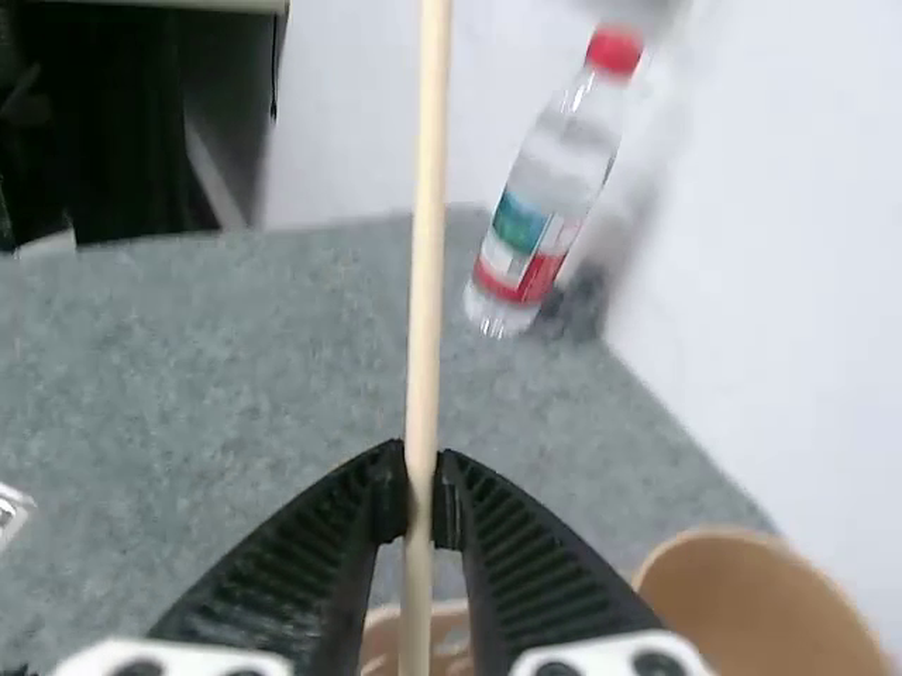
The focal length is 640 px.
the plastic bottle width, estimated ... 5.8 cm.
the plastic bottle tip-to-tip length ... 22.6 cm.
